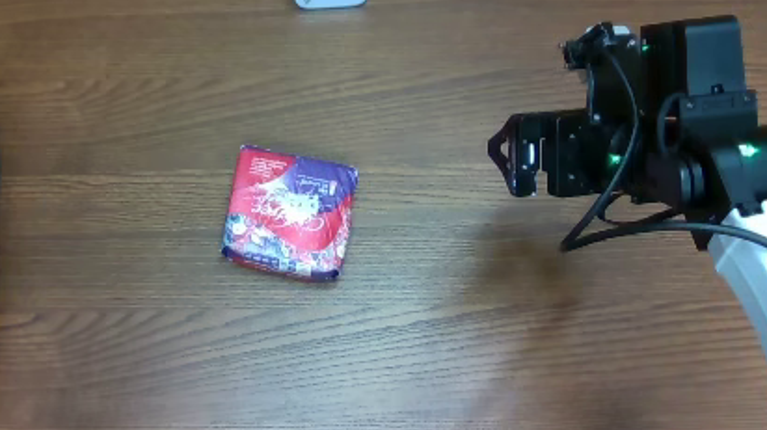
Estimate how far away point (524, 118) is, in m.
0.669
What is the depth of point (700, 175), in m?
0.507
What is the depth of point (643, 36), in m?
0.583
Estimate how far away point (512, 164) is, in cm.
67.8
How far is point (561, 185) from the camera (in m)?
0.662
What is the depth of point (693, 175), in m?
0.508
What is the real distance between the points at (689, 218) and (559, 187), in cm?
13.8
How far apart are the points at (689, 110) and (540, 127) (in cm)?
13.8
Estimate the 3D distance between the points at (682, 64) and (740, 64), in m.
0.034
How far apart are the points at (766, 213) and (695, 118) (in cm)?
9.4
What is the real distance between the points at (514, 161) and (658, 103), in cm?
12.6
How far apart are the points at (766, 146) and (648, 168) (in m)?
0.099
